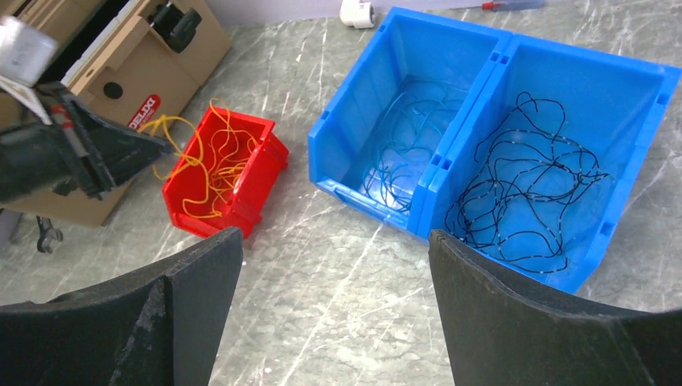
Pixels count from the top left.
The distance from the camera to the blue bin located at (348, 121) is 444 millimeters.
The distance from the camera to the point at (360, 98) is 444 millimeters.
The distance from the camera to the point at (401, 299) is 415 millimeters.
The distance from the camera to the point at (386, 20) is 434 millimeters.
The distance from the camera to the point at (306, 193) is 504 millimeters.
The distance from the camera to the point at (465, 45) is 414 millimeters.
